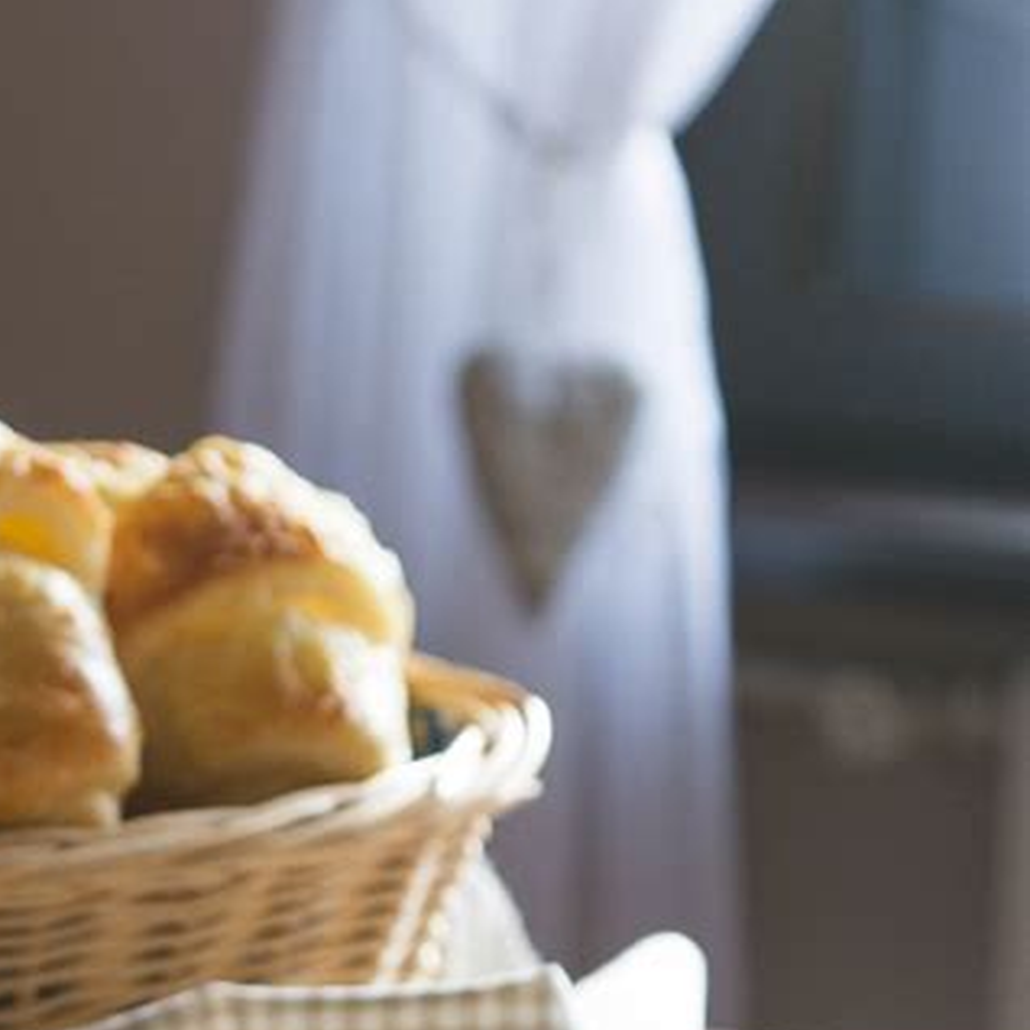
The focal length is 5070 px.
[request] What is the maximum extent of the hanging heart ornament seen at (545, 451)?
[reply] About 9 cm.
